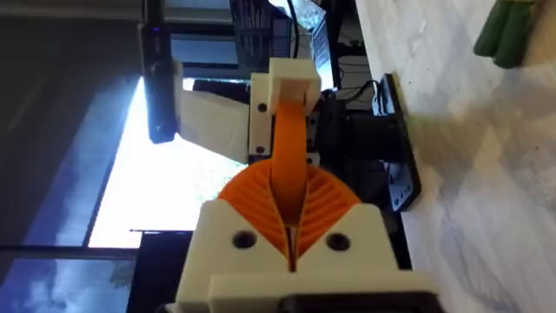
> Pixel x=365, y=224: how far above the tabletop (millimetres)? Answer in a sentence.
It's 140 mm up.
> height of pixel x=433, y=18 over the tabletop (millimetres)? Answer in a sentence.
It's 0 mm up.
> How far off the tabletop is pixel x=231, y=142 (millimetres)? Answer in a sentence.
Its height is 212 mm.
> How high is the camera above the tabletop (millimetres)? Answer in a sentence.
It's 173 mm up.
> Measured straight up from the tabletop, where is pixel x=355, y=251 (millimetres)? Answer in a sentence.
It's 147 mm up.
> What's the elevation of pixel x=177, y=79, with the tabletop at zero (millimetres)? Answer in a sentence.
It's 271 mm up.
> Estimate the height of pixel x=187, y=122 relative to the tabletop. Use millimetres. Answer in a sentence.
It's 260 mm up.
